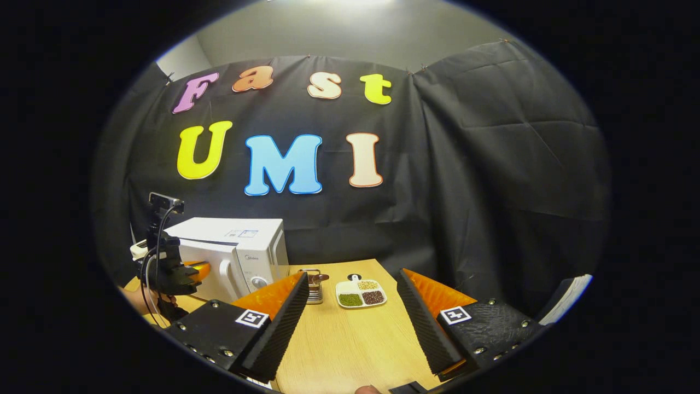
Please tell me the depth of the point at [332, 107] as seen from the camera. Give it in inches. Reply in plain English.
The point at [332, 107] has a depth from the camera of 30.9 inches.
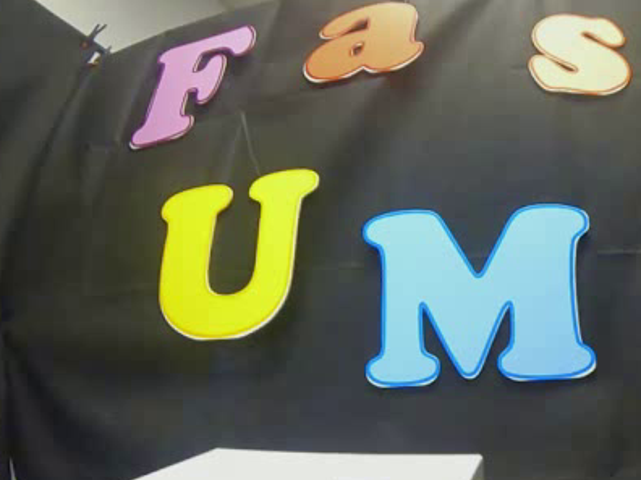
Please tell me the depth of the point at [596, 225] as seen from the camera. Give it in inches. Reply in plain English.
The point at [596, 225] has a depth from the camera of 28.6 inches.
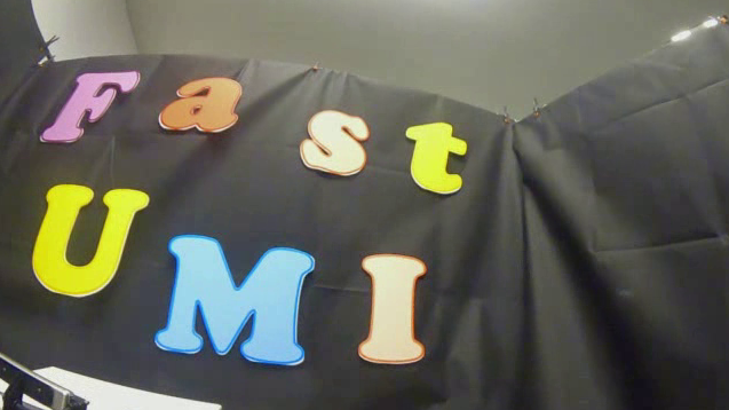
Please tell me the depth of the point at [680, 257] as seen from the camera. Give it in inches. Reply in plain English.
The point at [680, 257] has a depth from the camera of 20.3 inches.
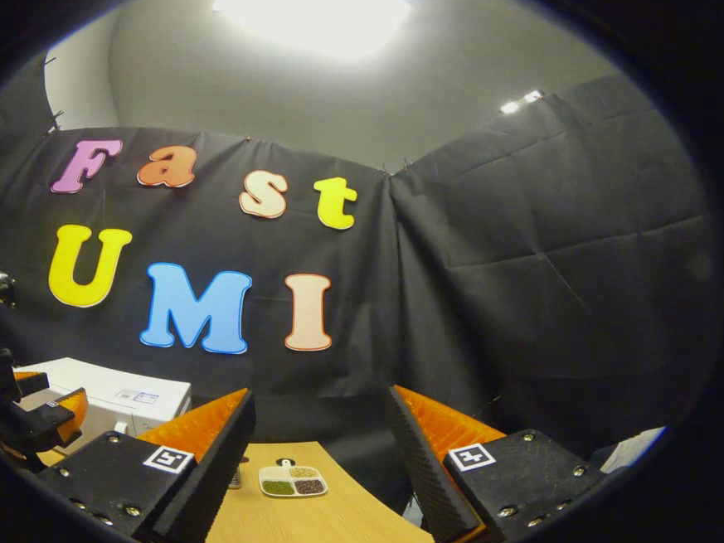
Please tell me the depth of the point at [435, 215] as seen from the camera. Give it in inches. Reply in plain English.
The point at [435, 215] has a depth from the camera of 39.4 inches.
